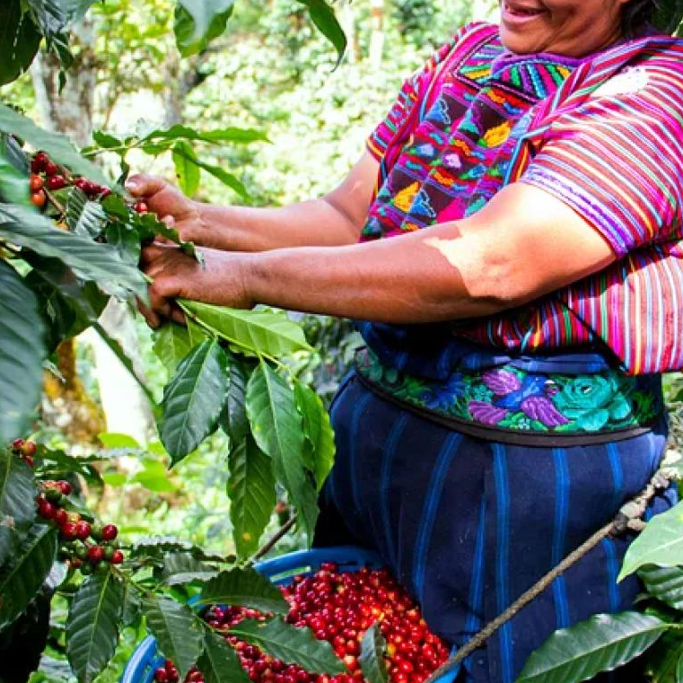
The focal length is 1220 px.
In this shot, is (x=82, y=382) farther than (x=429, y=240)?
Yes

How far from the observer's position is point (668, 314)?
1.68 m

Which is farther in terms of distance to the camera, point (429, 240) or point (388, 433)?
point (388, 433)

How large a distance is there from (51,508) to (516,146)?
2.61 feet

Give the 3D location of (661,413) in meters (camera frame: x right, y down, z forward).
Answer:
(0.50, 0.11, 1.91)

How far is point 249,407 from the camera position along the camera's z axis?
54.5 inches

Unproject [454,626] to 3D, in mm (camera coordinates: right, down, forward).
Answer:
(164, 414, 1776)

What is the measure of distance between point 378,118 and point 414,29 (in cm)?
434

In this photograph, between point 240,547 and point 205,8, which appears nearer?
point 205,8

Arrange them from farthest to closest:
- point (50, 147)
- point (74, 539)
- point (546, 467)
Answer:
point (546, 467)
point (74, 539)
point (50, 147)

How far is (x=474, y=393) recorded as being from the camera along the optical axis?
5.79 feet

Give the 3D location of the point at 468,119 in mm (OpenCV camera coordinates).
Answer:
(192, -333, 1830)

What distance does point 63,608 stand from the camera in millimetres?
3413

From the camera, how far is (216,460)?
5.56m

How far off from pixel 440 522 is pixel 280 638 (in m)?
0.38

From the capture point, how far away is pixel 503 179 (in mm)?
1732

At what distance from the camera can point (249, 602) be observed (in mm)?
1464

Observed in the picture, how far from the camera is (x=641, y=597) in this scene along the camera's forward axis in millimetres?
1682

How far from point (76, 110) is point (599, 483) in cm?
386

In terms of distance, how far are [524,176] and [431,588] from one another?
623 millimetres

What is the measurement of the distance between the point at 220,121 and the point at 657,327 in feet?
31.2

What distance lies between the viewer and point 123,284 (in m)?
0.98

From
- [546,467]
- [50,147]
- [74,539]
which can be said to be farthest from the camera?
[546,467]
